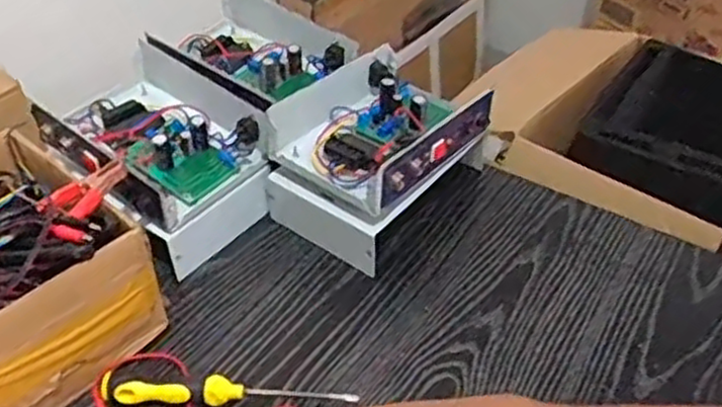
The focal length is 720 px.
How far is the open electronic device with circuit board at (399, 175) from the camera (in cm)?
77.9
